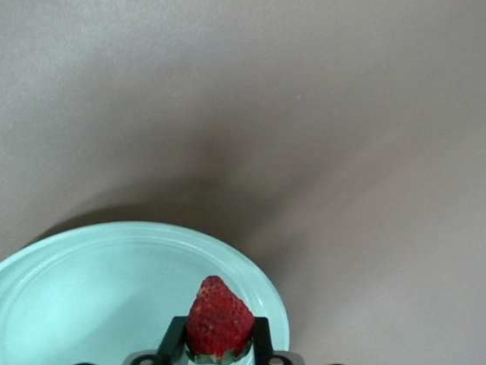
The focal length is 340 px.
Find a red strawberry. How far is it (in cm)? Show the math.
Pixel: (218, 326)
Opposite edges: (213, 364), (226, 284)
Apparent span = √((226 - 213)² + (364 - 284)²) = 81 px
Real span ≈ 3.3 cm
Depth = focal length × real span / apparent span = 340 × 3.3 / 81 = 13.9 cm
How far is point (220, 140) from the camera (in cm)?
19.2
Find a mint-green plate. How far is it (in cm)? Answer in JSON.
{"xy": [92, 294], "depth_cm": 20.1}
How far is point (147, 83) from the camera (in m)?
0.172
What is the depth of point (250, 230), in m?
0.217
